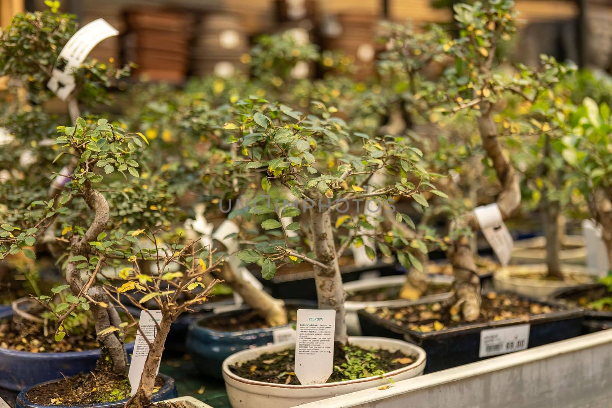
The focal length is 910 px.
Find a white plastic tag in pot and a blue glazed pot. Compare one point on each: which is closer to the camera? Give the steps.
White plastic tag in pot: pixel (143, 345), depth: about 96.8 cm
Blue glazed pot: pixel (229, 342), depth: about 114.7 cm
Comparison: 96.8 < 114.7
Closer to the camera: white plastic tag in pot
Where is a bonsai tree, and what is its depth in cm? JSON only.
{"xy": [318, 189], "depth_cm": 96.7}
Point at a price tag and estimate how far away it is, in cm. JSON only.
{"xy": [77, 55], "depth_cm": 107.4}
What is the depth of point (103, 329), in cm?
99.7
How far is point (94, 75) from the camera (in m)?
1.122
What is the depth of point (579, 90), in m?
1.607
